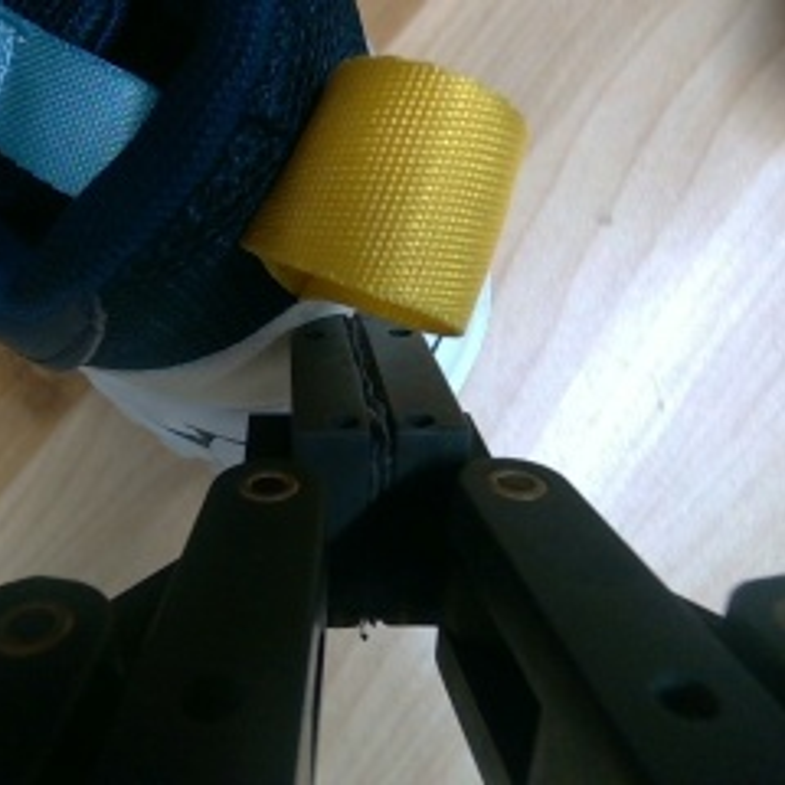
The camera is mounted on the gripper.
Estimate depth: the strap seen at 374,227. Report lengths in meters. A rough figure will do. ~0.10 meters.
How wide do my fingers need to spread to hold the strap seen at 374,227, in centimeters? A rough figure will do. ~3 centimeters.
